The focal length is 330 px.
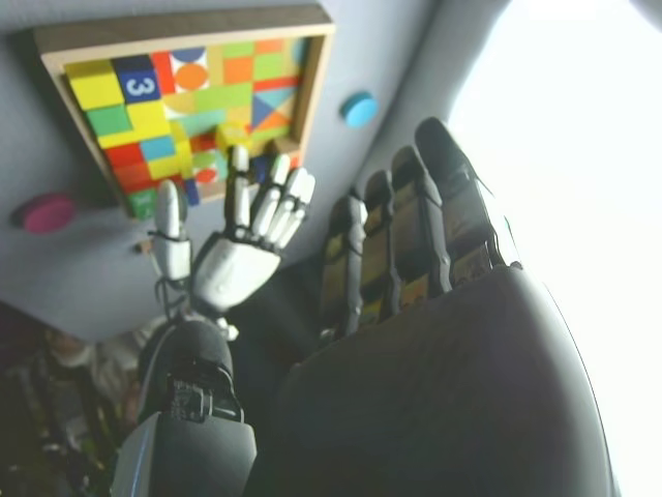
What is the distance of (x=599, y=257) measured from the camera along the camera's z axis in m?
0.33

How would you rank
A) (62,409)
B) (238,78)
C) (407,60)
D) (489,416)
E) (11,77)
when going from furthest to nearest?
(62,409) → (407,60) → (238,78) → (11,77) → (489,416)

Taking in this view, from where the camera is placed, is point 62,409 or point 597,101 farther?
point 62,409

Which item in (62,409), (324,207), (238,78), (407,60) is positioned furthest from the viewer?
(62,409)

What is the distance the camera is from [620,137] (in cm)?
27.2

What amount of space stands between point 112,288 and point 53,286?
0.10 m

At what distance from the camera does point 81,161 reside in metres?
0.32

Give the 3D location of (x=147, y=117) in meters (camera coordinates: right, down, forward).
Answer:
(-0.165, -0.114, 0.271)

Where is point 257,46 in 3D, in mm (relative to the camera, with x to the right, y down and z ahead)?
(-82, -186, 293)

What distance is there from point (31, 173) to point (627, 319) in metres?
0.58

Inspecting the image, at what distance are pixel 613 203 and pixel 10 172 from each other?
0.54 meters

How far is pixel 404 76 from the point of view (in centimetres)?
43.6

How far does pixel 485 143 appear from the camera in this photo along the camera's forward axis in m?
0.38

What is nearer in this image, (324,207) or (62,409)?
(324,207)

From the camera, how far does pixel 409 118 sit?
46.1 cm

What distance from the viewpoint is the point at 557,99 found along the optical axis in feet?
0.98

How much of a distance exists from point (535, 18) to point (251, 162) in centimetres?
32.4

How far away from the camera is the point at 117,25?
22.6 centimetres

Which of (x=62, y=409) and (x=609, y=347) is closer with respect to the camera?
(x=609, y=347)

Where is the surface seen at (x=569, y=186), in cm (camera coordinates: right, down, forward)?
(21.2, -6.9, 32.4)

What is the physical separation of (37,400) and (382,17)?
7.177 feet

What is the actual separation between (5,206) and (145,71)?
21.5 centimetres

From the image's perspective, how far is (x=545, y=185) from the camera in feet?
1.13
